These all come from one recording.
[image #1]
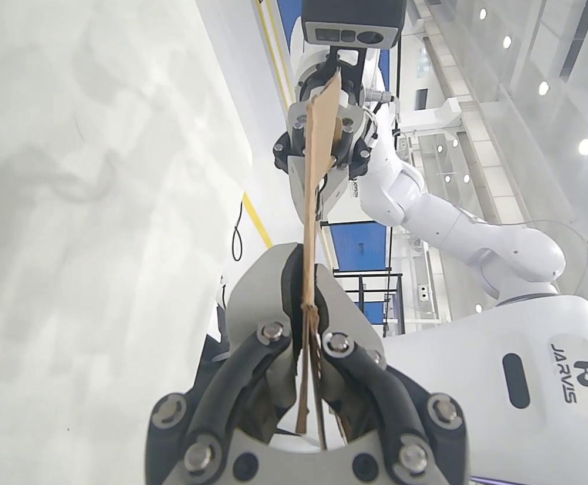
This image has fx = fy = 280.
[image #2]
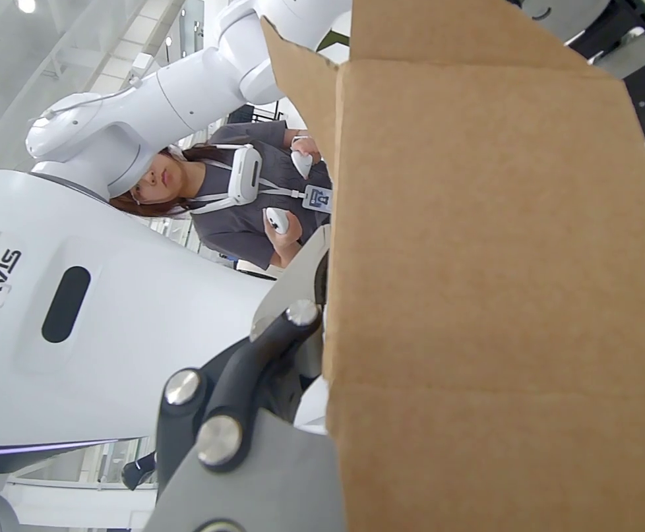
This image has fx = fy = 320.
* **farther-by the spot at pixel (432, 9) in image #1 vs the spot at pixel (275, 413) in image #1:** 18.5 ft
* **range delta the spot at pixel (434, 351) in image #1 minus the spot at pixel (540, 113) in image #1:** -11.1 ft
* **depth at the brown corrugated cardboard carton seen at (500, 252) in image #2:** 0.2 ft
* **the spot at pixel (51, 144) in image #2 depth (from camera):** 1.3 ft
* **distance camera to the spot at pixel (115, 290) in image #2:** 1.1 ft
